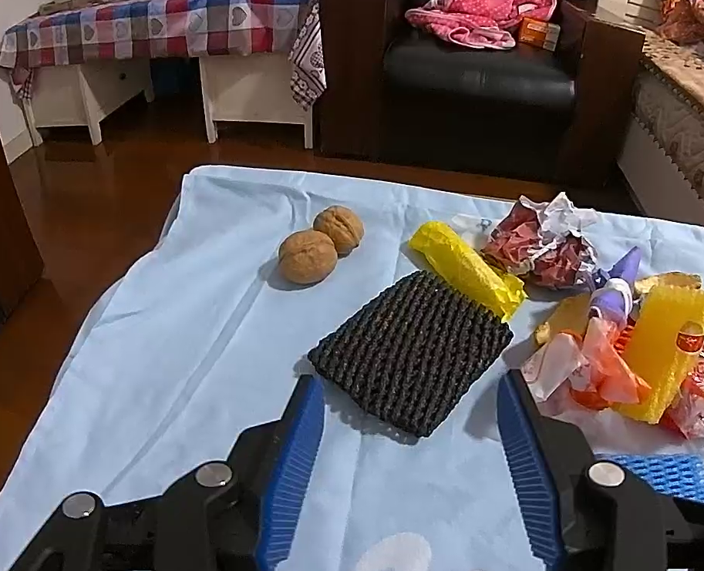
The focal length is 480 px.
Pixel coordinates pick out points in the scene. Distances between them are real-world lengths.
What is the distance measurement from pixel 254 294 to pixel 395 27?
48.15 inches

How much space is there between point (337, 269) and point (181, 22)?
4.285ft

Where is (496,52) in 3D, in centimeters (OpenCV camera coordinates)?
(41.5, -69.5, 124.1)

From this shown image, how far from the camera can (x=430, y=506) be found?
21.1 cm

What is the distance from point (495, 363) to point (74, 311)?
1035mm

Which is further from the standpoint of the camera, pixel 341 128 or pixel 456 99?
pixel 341 128

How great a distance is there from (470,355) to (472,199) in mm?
173

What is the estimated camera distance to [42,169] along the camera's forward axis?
4.942 ft

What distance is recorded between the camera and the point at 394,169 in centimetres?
142.2

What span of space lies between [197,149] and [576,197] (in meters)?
1.263

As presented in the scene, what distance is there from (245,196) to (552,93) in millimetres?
1113

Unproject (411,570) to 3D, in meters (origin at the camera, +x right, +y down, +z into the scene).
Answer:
(0.023, 0.130, 0.187)

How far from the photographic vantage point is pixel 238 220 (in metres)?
0.363

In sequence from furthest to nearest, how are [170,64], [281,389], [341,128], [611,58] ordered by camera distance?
[170,64] > [341,128] > [611,58] > [281,389]

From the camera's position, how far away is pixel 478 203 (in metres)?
0.383

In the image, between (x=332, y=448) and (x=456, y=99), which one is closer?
(x=332, y=448)

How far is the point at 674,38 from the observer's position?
1.173m

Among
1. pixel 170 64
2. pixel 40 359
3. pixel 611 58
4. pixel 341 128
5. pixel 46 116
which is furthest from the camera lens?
pixel 170 64

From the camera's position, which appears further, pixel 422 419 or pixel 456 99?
pixel 456 99

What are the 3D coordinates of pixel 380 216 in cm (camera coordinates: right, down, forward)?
(2.2, -5.5, 37.2)

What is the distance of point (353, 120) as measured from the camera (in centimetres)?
136.4

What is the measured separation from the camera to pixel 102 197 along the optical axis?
4.411 ft

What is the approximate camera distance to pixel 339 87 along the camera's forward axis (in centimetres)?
129.5
